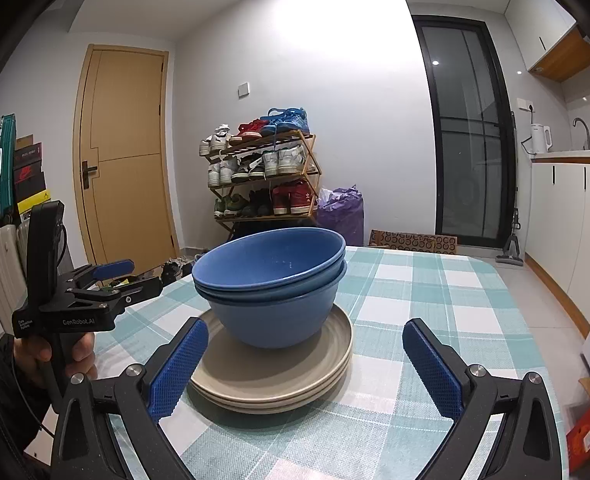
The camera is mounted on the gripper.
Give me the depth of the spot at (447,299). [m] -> Estimated at 0.334 meters.
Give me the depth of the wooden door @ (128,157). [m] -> Estimated at 1.607 meters.
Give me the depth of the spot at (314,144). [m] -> Estimated at 1.333 meters.
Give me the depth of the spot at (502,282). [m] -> Estimated at 0.346 meters.
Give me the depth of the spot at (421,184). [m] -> Estimated at 1.112 meters.
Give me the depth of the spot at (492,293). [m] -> Estimated at 0.320 meters.
